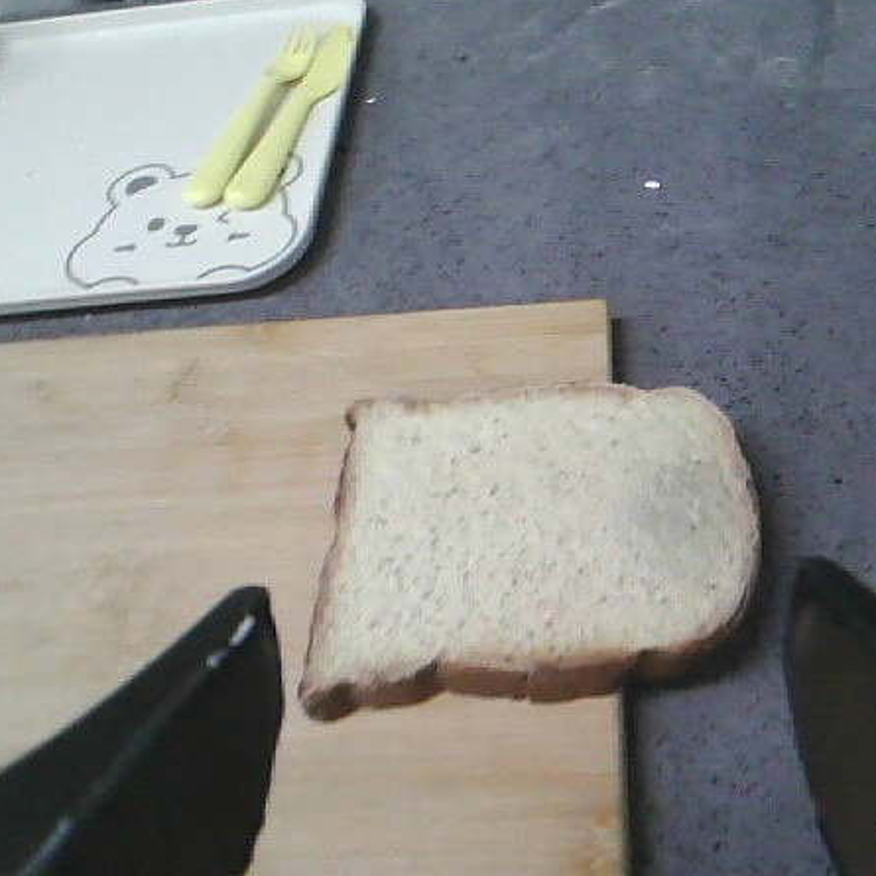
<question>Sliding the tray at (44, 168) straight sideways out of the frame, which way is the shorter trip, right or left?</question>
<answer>Left</answer>
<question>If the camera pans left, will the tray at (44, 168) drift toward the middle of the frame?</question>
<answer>Yes</answer>
